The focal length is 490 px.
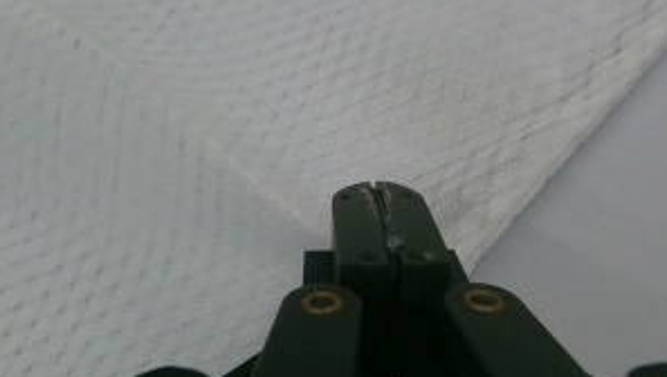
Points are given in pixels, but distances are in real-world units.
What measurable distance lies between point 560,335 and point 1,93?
0.17 meters

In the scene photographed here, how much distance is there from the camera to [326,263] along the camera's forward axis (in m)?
0.09

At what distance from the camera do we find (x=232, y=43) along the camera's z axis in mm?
156

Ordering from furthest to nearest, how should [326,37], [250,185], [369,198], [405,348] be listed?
1. [326,37]
2. [250,185]
3. [369,198]
4. [405,348]

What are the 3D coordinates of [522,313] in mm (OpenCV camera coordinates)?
(26, 17, 67)

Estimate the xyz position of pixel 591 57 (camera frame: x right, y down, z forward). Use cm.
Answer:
(7.3, -3.7, 13.8)

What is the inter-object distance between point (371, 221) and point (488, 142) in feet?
0.14

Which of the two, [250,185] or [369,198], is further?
[250,185]

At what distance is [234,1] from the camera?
165 mm

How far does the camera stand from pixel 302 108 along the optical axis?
13.5 centimetres

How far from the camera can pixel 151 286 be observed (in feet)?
0.36

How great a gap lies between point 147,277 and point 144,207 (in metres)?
0.02

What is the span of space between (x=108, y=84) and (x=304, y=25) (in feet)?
0.20

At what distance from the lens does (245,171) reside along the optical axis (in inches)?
4.81

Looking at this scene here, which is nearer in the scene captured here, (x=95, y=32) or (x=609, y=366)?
(x=609, y=366)

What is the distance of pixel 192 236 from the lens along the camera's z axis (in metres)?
0.12

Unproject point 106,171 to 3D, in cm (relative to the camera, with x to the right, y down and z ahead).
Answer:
(-6.1, -0.4, 13.3)

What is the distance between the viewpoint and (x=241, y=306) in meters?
0.10

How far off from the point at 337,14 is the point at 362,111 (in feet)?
0.14

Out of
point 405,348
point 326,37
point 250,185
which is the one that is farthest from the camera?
point 326,37

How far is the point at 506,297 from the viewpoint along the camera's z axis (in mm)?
70

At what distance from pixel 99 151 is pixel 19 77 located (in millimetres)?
50

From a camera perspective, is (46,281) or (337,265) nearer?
(337,265)
